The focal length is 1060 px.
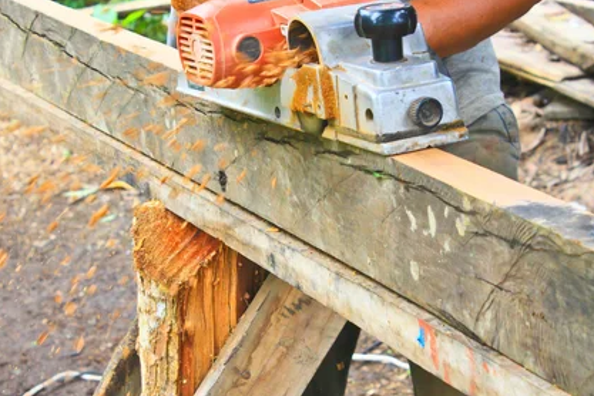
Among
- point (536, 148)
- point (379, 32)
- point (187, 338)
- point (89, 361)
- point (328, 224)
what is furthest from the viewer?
point (536, 148)

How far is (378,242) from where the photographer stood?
5.76 ft

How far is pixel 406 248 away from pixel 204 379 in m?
0.89

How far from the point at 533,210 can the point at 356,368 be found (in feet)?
9.56

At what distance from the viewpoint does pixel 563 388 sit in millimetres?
1451

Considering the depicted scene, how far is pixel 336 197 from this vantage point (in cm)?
184

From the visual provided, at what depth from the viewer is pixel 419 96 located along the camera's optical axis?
1598 millimetres

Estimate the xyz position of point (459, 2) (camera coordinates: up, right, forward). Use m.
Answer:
(0.39, 0.32, 2.09)

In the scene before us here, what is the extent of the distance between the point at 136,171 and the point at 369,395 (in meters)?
1.93

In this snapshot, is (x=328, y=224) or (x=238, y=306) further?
(x=238, y=306)

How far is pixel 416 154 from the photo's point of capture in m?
1.65

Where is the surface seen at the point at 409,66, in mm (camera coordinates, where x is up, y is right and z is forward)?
(199, 170, 1593)

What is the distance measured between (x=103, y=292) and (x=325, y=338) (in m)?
2.80

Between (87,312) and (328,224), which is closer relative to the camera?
(328,224)

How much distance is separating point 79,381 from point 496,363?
309 centimetres

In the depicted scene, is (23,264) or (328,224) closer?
(328,224)

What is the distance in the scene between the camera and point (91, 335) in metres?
4.67

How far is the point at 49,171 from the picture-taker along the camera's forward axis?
6155 mm

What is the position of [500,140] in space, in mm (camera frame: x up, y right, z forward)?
(130, 460, 2387)

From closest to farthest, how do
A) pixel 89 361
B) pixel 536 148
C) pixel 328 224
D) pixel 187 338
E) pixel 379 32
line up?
pixel 379 32 < pixel 328 224 < pixel 187 338 < pixel 89 361 < pixel 536 148

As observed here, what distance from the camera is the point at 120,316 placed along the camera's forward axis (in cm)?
478

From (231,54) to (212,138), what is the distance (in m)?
0.49

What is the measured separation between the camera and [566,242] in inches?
53.7
